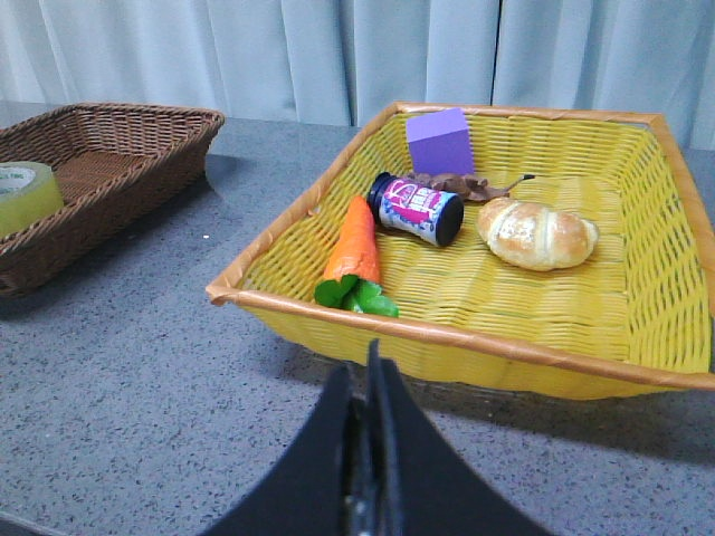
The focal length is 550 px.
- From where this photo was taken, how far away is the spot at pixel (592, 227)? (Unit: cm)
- 43.8 centimetres
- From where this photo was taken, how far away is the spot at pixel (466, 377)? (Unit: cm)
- 32.6 centimetres
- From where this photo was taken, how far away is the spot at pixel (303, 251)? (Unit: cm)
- 42.4 centimetres
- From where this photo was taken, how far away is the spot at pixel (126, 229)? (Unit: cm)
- 55.8 centimetres
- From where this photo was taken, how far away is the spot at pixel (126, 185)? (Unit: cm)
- 50.6 centimetres
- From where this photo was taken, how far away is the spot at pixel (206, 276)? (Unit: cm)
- 48.0 centimetres
